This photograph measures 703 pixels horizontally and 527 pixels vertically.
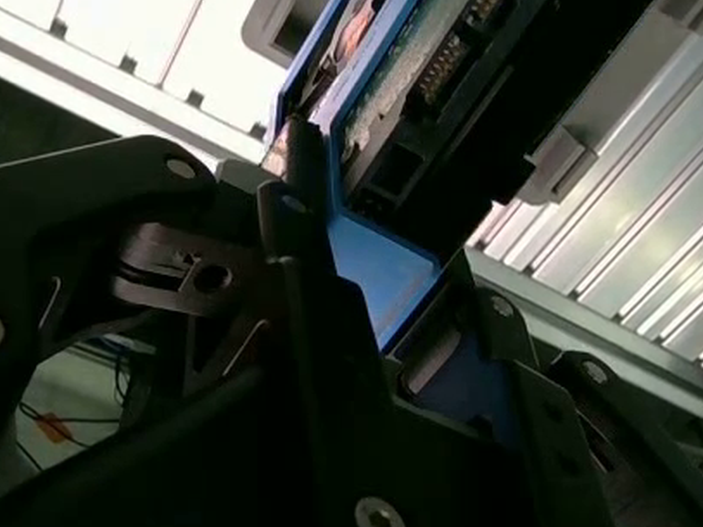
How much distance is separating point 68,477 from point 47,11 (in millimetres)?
348

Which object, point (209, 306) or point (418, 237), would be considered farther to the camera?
point (418, 237)

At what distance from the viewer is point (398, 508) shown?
7.1cm

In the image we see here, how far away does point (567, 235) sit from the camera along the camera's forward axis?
0.440m

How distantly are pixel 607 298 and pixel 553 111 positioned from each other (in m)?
0.377

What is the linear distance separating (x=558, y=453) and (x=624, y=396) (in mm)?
36

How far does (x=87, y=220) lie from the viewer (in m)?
0.089

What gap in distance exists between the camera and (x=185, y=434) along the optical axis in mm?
70

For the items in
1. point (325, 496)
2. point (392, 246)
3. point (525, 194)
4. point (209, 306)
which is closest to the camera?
point (325, 496)

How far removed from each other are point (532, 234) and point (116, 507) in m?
0.403

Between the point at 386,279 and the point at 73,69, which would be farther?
the point at 73,69

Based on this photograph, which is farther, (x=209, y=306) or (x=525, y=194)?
(x=525, y=194)

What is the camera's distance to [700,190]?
0.428 meters

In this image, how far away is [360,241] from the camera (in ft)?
0.431

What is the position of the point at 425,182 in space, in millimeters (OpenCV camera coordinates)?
(14, -15, 129)

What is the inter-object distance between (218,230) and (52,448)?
158.3 cm

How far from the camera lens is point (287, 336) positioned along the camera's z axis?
0.085 metres

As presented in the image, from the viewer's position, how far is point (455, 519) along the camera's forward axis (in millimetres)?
77

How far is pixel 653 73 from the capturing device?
0.378 metres

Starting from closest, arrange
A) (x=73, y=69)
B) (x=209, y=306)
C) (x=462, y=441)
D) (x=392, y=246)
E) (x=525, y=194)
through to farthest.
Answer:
(x=462, y=441) → (x=209, y=306) → (x=392, y=246) → (x=73, y=69) → (x=525, y=194)

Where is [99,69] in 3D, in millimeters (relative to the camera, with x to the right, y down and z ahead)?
(-138, -106, 363)

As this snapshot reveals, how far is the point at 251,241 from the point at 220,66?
0.280 meters

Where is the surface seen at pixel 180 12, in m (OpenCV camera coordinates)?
(-0.090, -0.131, 0.349)
